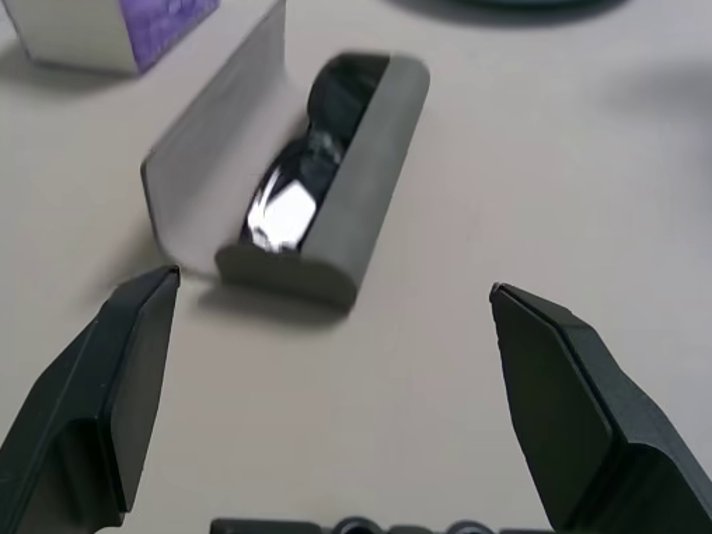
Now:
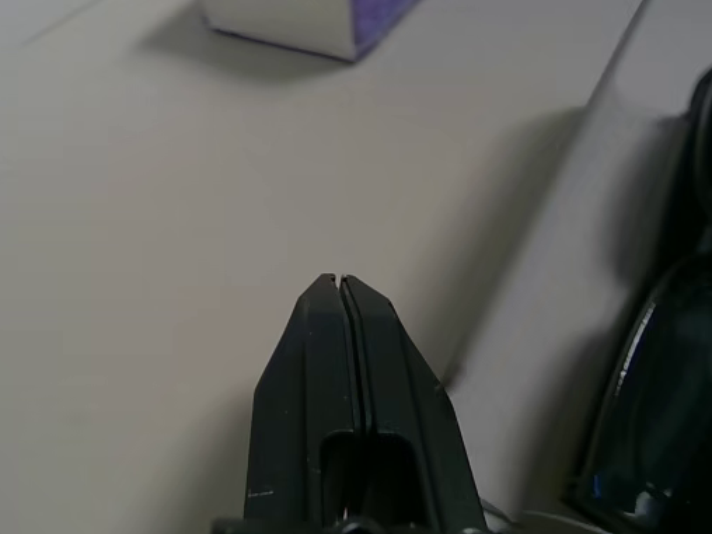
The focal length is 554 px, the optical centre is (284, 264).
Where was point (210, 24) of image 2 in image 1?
[31, 57]
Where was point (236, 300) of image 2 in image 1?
[64, 219]
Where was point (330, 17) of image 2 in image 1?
[117, 45]
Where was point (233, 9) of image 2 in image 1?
[46, 43]
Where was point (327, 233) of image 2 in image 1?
[124, 176]
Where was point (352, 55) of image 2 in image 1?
[136, 70]
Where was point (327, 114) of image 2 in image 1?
[121, 109]
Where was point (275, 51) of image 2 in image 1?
[82, 73]
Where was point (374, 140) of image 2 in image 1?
[154, 121]
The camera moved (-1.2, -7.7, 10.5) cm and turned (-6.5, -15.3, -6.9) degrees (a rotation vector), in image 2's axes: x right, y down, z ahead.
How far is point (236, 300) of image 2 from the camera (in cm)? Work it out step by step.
Same point in image 1: (64, 219)
Lens distortion: small
With the camera's turn undone = (64, 219) rotated by (6.5, 15.3, 6.9) degrees = (230, 143)
Parallax in y = 143 - 300 = -157 px
Pixels from centre = 143 - 264 = -121 px
Depth = (focal length × move down - pixels from centre × move ahead) / parallax = (554 × (-7.7) - (-121) × 10.5) / (-157) = (-4265.8 - (-1270.5)) / (-157) = -2995.3 / (-157) = 19.1 cm
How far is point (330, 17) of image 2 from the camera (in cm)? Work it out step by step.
Same point in image 1: (117, 45)
Lens distortion: small
With the camera's turn undone = (117, 45) rotated by (6.5, 15.3, 6.9) degrees = (296, -32)
Parallax in y = -32 - 17 = -49 px
Pixels from centre = -32 - 264 = -296 px
Depth = (focal length × move down - pixels from centre × move ahead) / parallax = (554 × (-7.7) - (-296) × 10.5) / (-49) = (-4265.8 - (-3108)) / (-49) = -1157.8 / (-49) = 23.6 cm
